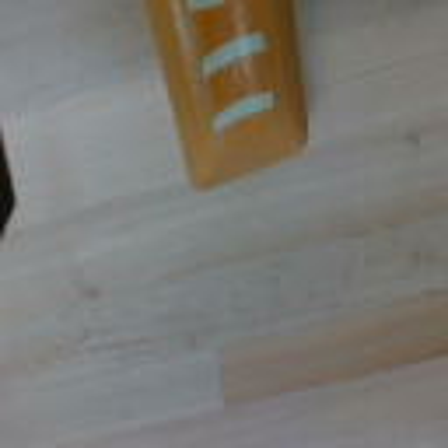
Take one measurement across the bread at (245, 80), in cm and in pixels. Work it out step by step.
Real size ≈ 4.5 cm
Edges: (169, 96), (299, 70)
Size in the image = √((299 − 169)² + (96 − 70)²) = 133 px
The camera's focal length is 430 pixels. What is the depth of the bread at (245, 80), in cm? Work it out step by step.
Depth = focal length × real size / size in the image = 430 × 4.5 / 133 = 14.5 cm
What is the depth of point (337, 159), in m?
0.179
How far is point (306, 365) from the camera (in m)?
0.227
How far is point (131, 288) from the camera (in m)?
0.200
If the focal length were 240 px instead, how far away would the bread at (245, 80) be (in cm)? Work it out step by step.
Depth = focal length × real size / size in the image = 240 × 4.5 / 133 = 8.1 cm
